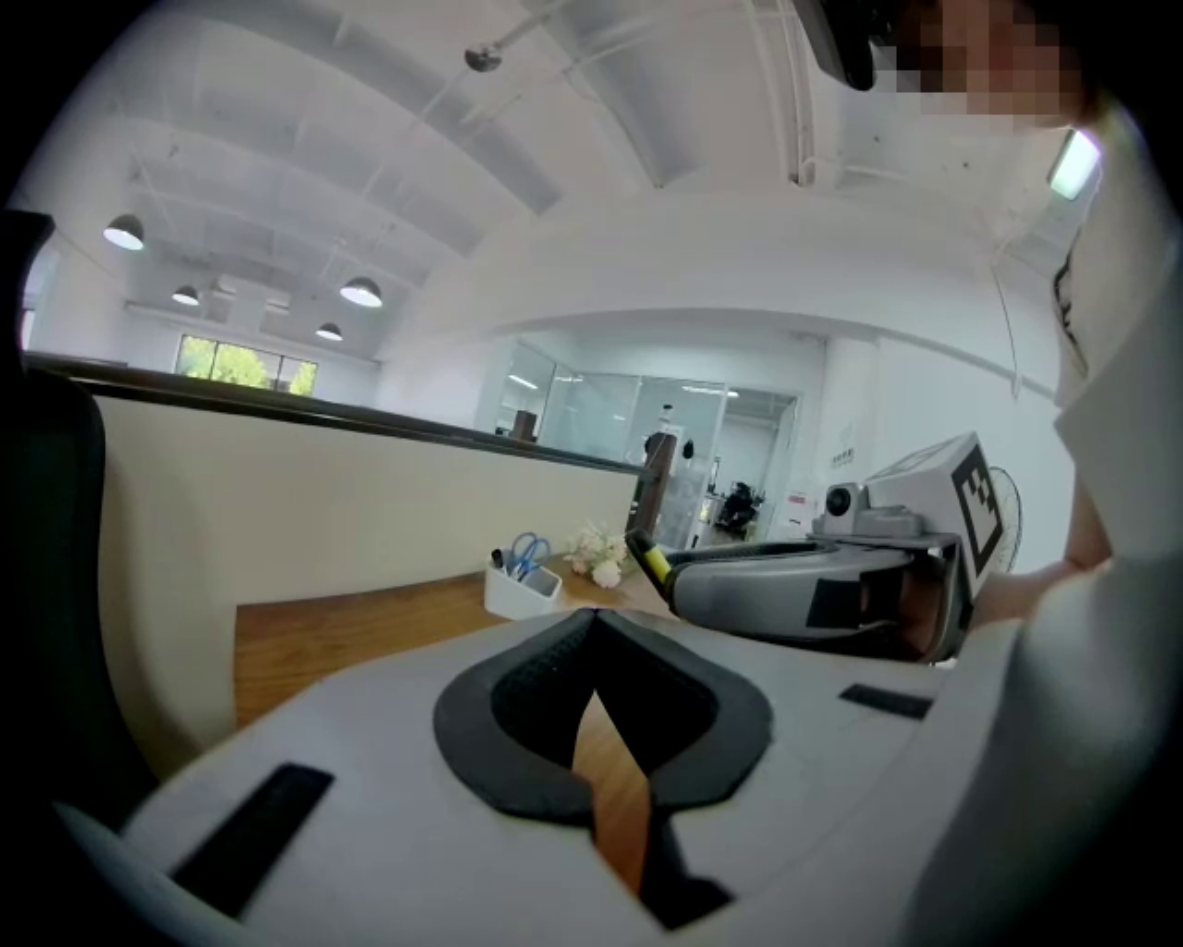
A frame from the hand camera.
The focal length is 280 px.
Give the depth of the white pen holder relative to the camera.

Its depth is about 42 centimetres.

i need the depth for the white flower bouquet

Close to 66 centimetres.

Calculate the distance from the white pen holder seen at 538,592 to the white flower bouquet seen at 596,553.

The distance is about 25 centimetres.

